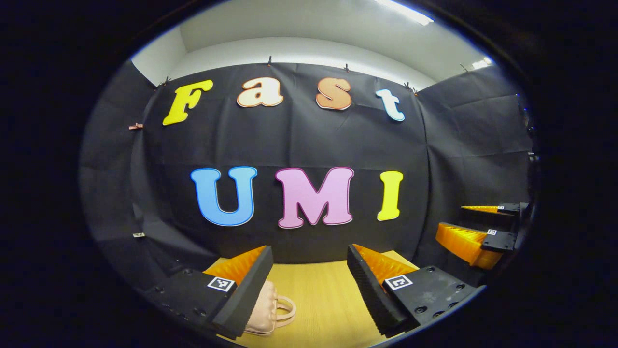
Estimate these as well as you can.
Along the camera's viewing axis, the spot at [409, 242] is 0.82 m out.
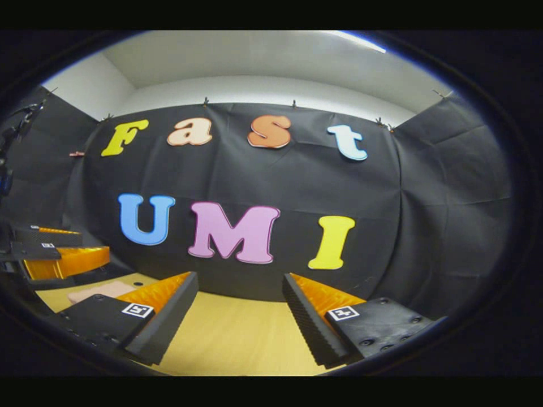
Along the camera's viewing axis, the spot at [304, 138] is 0.77 m out.
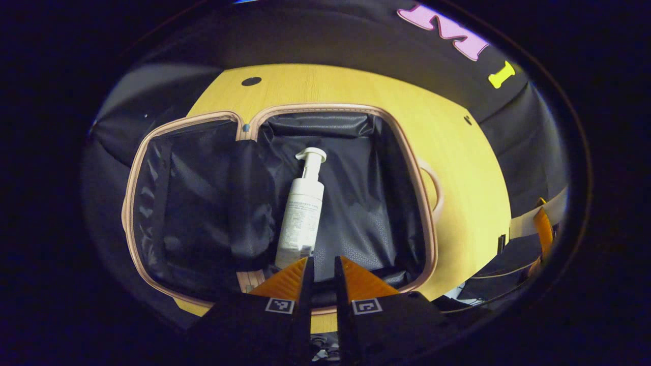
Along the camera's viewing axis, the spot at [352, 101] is 0.34 m out.
